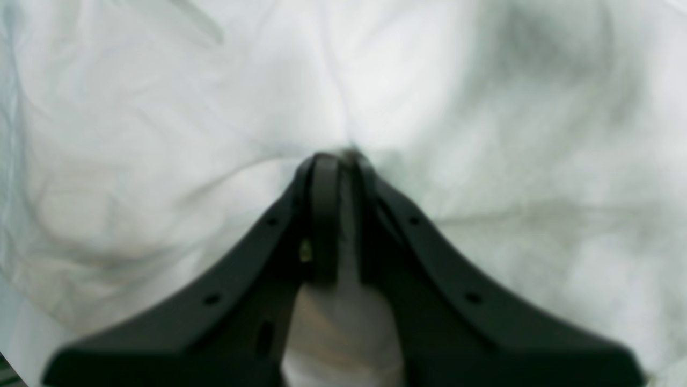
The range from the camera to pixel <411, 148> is 11.0 centimeters.
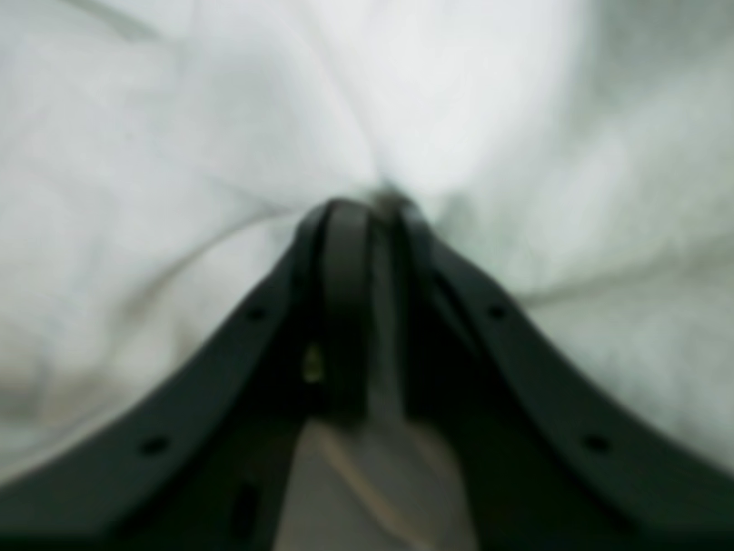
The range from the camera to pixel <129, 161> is 12.5 centimeters.
